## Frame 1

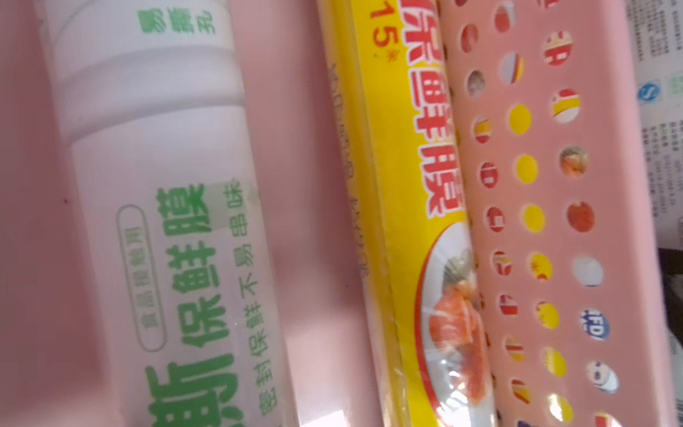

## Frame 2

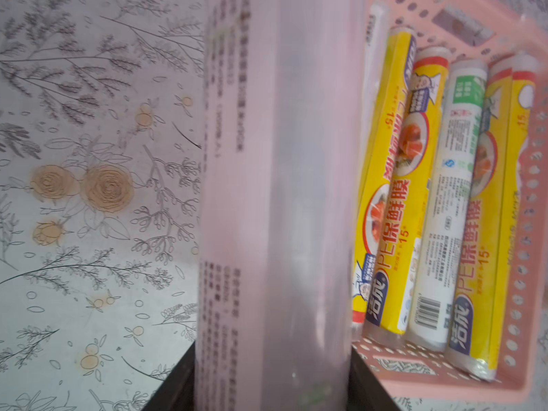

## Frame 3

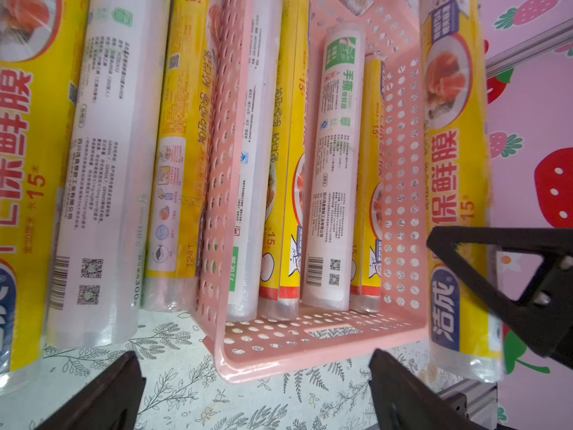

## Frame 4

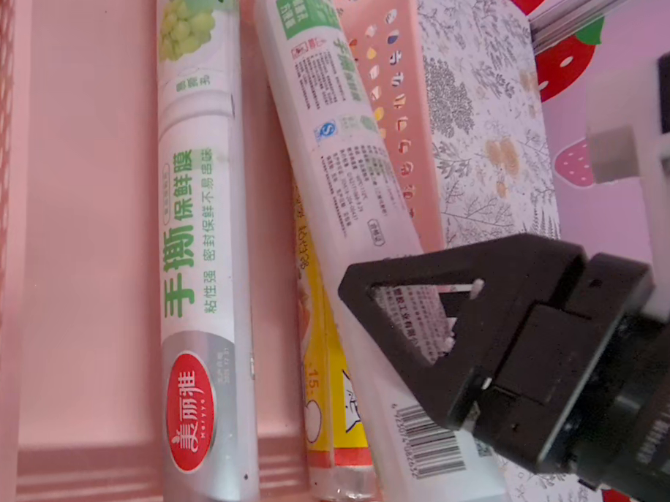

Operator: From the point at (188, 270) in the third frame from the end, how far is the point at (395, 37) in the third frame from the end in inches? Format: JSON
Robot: {"estimate_in": 12}
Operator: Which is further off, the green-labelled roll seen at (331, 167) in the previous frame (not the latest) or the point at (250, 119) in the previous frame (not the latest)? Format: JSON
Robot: {"estimate": "green-labelled roll seen at (331, 167) in the previous frame (not the latest)"}
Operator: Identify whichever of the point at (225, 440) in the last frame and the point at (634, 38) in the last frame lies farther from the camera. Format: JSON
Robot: {"estimate": "point at (634, 38) in the last frame"}
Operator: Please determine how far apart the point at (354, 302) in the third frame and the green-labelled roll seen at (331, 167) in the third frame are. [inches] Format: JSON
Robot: {"estimate_in": 6}
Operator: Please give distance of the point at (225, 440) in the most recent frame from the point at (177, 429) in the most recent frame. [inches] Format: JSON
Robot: {"estimate_in": 1}
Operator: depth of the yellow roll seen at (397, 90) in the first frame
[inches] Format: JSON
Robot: {"estimate_in": 5}
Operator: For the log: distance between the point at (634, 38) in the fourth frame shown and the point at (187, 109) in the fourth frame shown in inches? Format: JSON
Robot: {"estimate_in": 28}
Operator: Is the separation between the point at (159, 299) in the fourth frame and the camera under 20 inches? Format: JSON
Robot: {"estimate": true}
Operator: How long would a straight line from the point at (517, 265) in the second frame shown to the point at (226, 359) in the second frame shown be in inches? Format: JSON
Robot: {"estimate_in": 13}
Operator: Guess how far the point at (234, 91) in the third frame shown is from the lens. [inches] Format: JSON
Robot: {"estimate_in": 6}
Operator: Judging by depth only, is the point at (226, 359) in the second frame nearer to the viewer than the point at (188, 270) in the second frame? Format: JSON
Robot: {"estimate": true}
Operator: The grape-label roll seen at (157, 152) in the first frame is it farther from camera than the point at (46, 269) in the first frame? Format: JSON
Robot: {"estimate": false}
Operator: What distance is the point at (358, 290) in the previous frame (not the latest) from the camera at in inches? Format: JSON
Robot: {"estimate_in": 11}
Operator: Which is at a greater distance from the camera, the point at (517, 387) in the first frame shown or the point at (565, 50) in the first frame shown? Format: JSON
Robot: {"estimate": "point at (517, 387) in the first frame shown"}
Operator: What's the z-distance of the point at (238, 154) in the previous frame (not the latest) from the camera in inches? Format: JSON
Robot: {"estimate_in": 6}
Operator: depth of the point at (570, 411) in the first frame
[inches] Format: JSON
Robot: {"estimate_in": 5}
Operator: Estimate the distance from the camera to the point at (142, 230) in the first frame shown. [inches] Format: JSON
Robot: {"estimate_in": 3}
